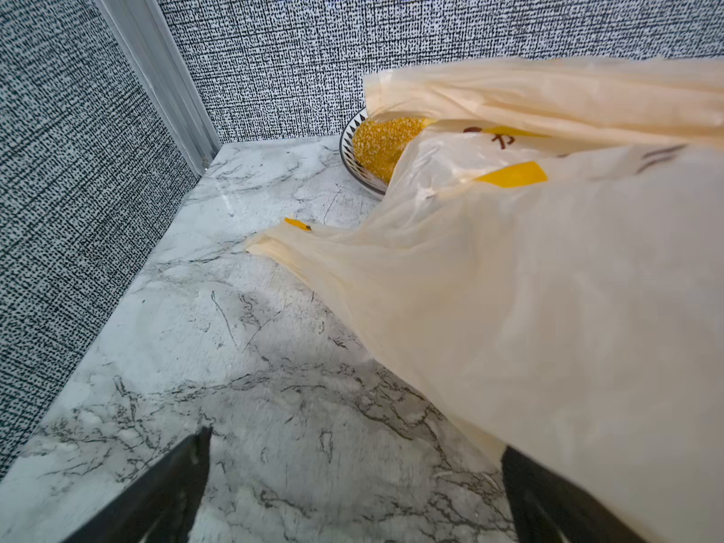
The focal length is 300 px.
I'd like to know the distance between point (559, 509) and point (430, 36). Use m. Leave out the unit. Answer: 0.436
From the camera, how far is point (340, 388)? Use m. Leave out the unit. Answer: 0.186
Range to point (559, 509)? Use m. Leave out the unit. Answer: 0.071
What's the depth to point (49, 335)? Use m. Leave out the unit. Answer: 0.249
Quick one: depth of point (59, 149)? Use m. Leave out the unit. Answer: 0.273
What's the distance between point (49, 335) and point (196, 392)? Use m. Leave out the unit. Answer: 0.176
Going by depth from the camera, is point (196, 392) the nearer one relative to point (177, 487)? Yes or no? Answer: no
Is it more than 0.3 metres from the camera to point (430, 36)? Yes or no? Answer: yes
